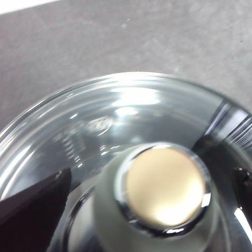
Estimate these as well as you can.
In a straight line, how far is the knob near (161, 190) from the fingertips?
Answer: 1.8 cm
